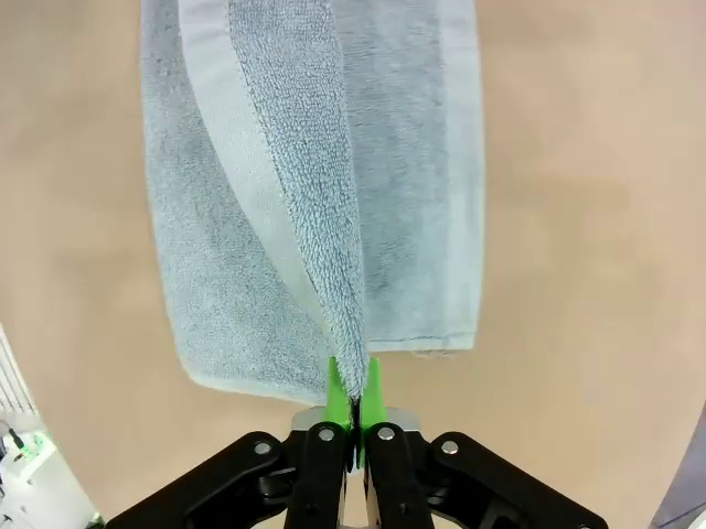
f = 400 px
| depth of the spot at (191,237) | 20.9 centimeters |
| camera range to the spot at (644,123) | 18.1 centimeters |
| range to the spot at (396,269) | 21.1 centimeters |
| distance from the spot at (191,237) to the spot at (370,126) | 11.4 centimeters |
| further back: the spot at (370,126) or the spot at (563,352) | the spot at (563,352) |
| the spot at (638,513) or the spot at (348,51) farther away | the spot at (638,513) |
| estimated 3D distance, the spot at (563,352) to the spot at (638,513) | 26.8 centimeters |
